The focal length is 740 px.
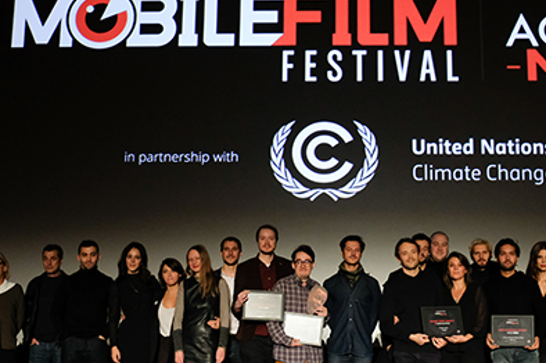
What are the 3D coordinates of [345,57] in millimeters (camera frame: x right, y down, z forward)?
(648, -1104, 6519)

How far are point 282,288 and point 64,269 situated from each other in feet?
7.80

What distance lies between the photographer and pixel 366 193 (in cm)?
635

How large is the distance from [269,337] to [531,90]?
3.18 meters

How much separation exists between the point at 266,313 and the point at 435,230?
1.96m

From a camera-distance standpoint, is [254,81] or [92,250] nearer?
[92,250]

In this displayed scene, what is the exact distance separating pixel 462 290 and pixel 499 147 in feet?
6.23

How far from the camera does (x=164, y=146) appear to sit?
21.5 feet

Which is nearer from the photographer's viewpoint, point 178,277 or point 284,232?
point 178,277

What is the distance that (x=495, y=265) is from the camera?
5.36m

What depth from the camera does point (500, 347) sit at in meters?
4.71

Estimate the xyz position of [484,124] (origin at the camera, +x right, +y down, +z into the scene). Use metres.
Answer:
(1.84, -0.50, 6.31)

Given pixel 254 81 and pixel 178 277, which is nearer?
pixel 178 277

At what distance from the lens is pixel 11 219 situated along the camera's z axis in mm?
6644

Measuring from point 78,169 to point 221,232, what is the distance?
1.38m

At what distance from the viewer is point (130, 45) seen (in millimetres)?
6717

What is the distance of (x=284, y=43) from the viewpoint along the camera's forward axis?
6596 millimetres

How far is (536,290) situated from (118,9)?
172 inches

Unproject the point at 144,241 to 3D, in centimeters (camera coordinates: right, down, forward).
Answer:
(-110, 52, 647)

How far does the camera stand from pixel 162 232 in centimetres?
647

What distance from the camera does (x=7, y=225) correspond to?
6639mm
